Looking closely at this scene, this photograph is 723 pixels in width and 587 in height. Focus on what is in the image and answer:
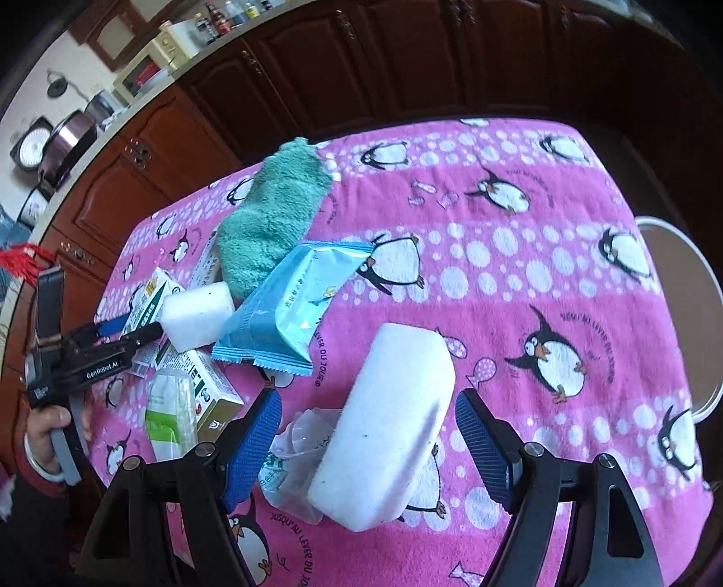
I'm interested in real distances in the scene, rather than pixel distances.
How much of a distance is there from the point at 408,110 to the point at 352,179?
1.047 meters

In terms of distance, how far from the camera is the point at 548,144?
0.195 metres

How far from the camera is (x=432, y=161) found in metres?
0.227

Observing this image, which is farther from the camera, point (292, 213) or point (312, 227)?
point (312, 227)

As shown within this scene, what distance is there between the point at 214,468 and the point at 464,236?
0.200 meters

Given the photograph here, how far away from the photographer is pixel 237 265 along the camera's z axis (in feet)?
0.620

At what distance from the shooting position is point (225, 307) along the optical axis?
187mm

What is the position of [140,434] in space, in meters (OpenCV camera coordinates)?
(-0.241, 0.123, 0.211)

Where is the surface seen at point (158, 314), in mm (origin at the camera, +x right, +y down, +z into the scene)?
(-213, -8, 233)

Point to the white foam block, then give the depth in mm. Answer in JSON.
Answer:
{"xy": [388, 419], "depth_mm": 103}

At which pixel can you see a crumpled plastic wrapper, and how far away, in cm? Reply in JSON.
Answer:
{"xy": [295, 456], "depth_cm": 12.6}

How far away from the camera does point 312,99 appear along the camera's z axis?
0.893 meters

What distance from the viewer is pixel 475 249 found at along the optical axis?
18.2 cm

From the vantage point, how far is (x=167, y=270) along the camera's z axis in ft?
1.011

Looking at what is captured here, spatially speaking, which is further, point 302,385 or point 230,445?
point 302,385

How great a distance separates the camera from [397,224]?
0.692 ft

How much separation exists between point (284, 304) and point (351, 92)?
1.169 m

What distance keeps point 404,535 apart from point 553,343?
13.9 cm

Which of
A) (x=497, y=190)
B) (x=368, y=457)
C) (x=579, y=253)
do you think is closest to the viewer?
(x=368, y=457)
